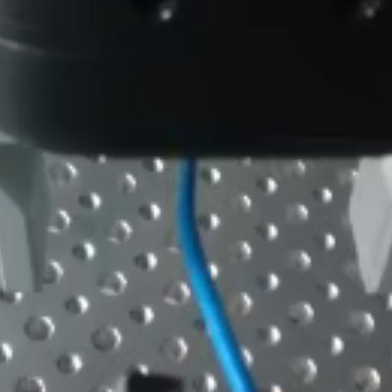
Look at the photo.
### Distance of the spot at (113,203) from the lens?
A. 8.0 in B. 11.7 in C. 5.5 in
B.

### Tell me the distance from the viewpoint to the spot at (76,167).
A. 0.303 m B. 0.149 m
A.

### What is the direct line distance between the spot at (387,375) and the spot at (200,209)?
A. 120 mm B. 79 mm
B.

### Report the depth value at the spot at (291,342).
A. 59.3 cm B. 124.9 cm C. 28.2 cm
C.

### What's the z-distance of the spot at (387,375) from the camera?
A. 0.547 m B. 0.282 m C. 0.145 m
B.

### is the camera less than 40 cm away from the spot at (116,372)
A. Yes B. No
A.

